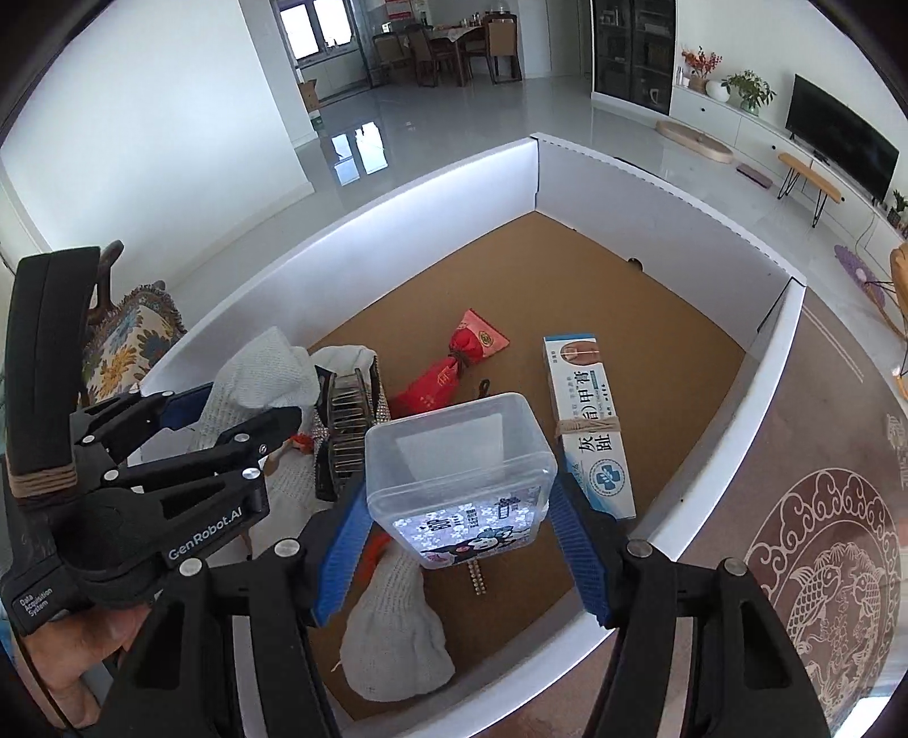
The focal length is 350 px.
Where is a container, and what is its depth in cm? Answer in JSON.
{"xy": [458, 482], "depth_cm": 9.9}
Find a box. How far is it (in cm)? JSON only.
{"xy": [581, 395], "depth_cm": 21.1}
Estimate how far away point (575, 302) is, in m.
0.278
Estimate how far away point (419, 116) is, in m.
2.112
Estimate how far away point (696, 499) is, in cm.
11.0
